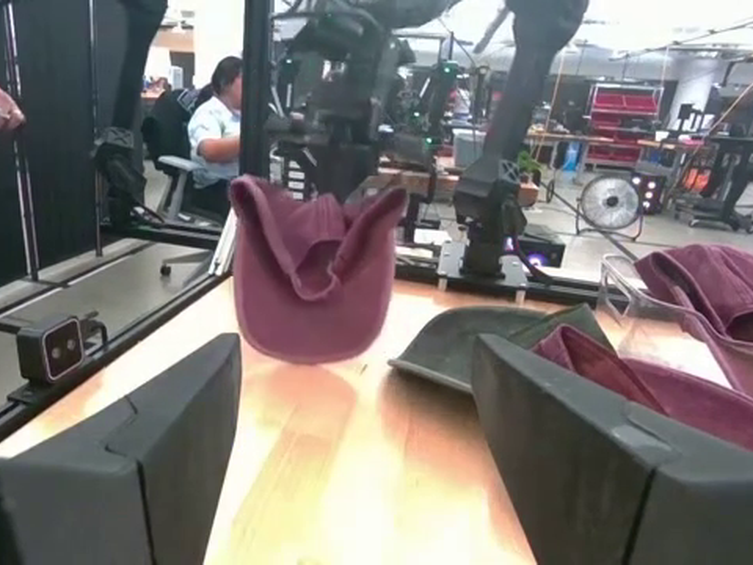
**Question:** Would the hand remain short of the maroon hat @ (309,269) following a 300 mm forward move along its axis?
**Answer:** nope

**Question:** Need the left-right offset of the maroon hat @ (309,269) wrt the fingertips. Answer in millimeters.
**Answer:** left: 7

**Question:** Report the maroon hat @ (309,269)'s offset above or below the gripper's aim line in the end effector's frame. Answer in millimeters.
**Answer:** down: 65

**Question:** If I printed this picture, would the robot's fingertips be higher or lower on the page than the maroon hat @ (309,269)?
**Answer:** lower

